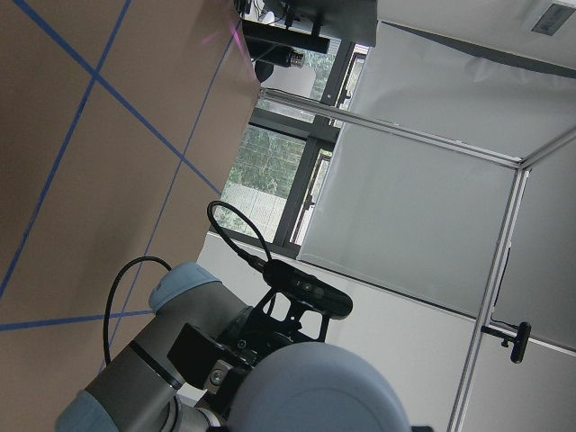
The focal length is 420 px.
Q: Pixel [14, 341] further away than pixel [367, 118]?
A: nope
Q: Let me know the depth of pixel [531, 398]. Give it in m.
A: approx. 2.35 metres
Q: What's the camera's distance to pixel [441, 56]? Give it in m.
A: approx. 2.86 metres
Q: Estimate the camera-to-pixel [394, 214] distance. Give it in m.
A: approx. 2.63 metres
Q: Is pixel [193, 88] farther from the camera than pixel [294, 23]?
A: nope
